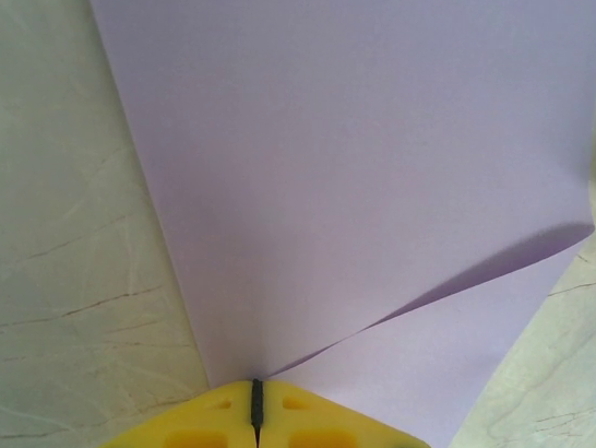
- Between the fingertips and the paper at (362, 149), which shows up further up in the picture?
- the paper at (362, 149)
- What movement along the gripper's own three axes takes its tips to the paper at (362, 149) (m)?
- right by 0.019 metres, up by 0.054 metres, forward by 0.009 metres
